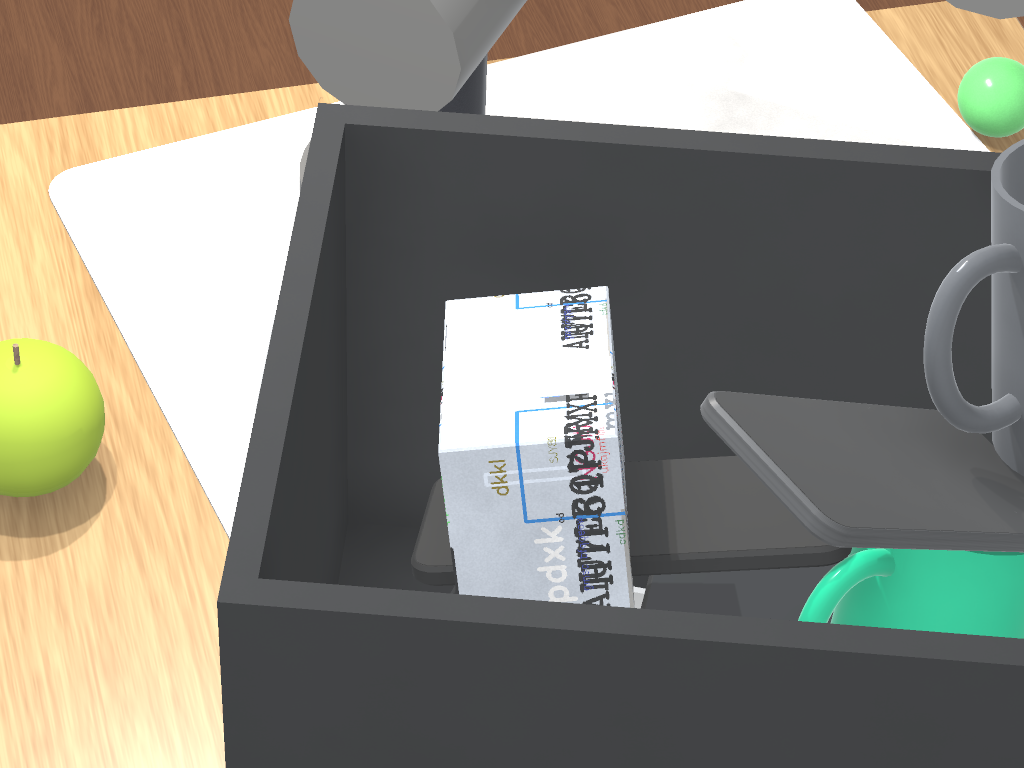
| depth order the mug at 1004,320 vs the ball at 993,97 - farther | the ball |
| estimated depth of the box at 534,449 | 1.0 m |
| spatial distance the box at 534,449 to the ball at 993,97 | 0.5 m |
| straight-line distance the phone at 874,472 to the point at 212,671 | 0.3 m |
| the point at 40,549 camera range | 1.3 m |
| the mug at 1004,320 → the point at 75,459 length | 0.4 m |
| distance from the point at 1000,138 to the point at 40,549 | 0.5 m |
